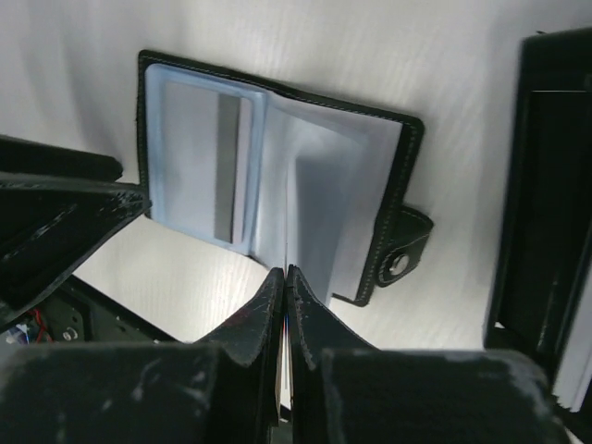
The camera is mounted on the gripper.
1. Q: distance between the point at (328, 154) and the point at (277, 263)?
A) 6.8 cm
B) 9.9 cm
A) 6.8 cm
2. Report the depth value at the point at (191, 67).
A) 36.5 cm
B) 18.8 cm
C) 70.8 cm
B) 18.8 cm
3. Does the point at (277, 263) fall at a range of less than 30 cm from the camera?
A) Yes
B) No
A) Yes
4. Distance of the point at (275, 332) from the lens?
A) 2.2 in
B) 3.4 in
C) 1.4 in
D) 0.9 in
B) 3.4 in
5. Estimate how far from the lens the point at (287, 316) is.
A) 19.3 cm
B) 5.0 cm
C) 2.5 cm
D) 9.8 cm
D) 9.8 cm
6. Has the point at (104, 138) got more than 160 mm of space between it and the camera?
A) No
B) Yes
B) Yes
